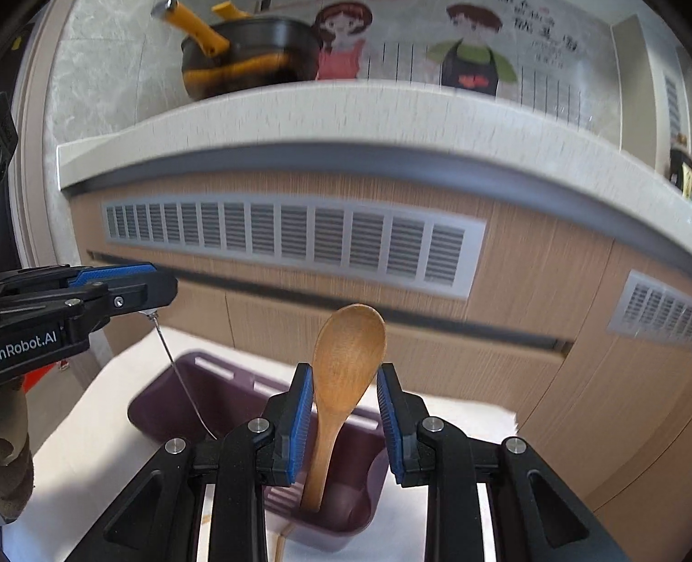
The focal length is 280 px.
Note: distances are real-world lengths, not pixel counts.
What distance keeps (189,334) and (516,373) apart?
1.552ft

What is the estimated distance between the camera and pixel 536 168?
174mm

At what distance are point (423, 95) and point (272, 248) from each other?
8.36 inches

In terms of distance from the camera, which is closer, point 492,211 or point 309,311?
point 492,211

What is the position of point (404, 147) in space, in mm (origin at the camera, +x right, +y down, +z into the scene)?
(46, -107, 203)

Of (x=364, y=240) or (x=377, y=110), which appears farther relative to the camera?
(x=364, y=240)

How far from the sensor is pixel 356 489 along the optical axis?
7.86 inches

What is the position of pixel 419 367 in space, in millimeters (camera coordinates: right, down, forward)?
(85, 99, 307)

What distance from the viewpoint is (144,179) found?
0.998ft

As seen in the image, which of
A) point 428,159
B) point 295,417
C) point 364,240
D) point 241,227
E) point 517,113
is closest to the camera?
point 295,417

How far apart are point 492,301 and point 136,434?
419 mm

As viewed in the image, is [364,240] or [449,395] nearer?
[364,240]

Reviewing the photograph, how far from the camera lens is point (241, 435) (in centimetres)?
7.0

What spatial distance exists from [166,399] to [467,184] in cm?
31.3

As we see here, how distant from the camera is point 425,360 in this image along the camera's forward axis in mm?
302

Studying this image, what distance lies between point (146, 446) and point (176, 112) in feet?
1.21

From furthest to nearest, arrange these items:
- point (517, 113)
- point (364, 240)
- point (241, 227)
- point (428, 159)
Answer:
1. point (241, 227)
2. point (364, 240)
3. point (428, 159)
4. point (517, 113)

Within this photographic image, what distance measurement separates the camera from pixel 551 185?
0.618ft

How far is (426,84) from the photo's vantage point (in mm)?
615

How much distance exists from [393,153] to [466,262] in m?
0.12

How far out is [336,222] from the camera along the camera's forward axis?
26.5 centimetres

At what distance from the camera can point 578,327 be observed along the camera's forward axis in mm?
232

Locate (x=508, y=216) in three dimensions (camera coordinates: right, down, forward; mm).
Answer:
(145, -60, 219)
